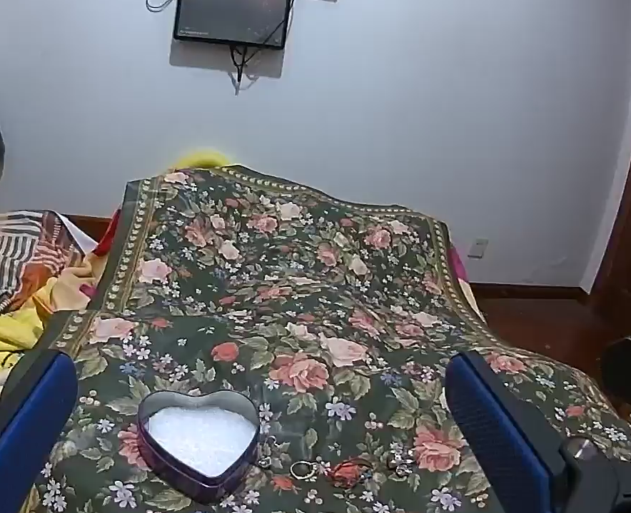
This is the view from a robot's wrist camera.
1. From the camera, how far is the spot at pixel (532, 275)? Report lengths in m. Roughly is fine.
2.13 meters
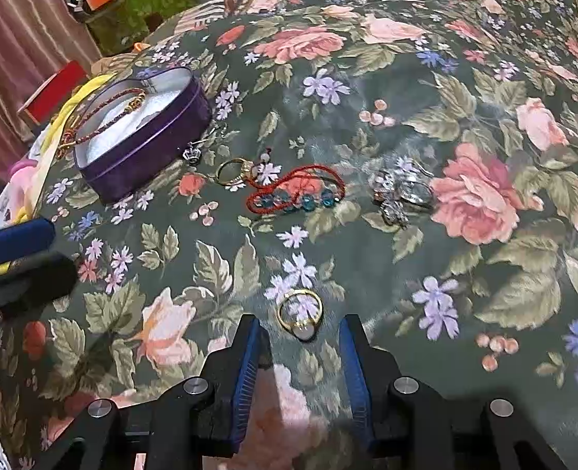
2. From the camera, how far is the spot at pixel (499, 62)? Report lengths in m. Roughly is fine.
0.15 meters
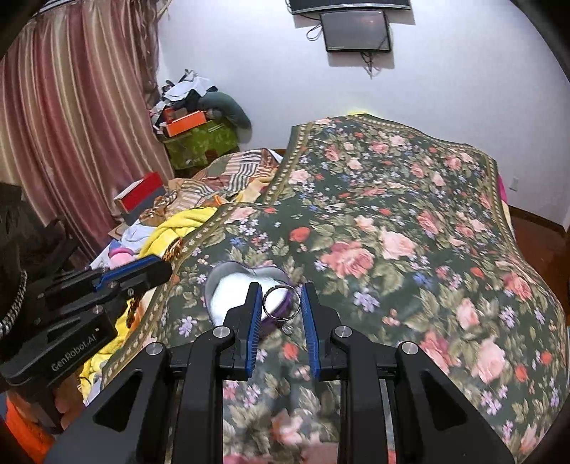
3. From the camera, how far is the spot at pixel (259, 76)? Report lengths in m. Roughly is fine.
1.27 meters
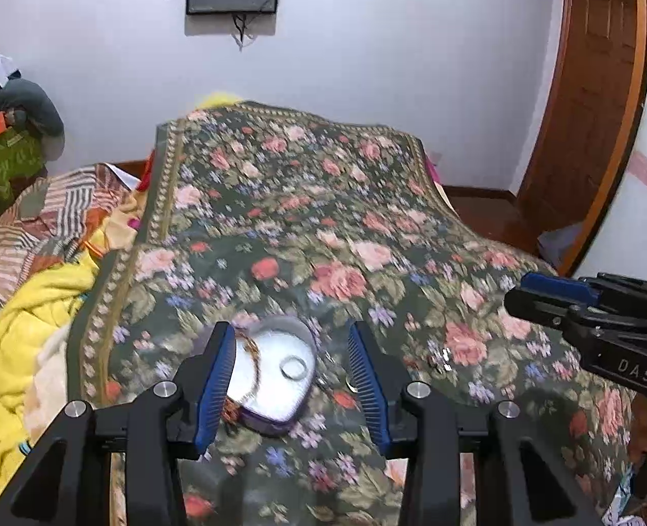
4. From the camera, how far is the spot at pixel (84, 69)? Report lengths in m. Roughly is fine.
0.92 meters
